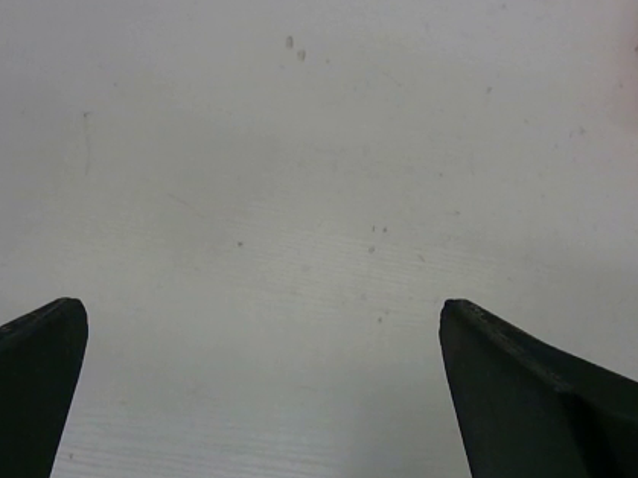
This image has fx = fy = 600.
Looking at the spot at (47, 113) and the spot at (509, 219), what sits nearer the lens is the spot at (47, 113).
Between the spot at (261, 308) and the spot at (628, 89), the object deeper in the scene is the spot at (628, 89).
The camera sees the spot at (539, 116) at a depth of 0.426 meters.
